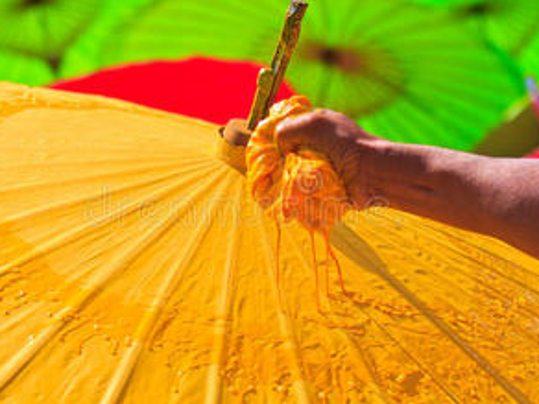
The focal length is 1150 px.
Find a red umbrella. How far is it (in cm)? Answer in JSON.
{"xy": [179, 87], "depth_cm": 193.8}
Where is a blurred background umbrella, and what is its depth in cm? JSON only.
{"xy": [342, 54], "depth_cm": 214.1}
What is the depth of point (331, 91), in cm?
218.1
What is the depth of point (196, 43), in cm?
214.3
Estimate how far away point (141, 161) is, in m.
1.346
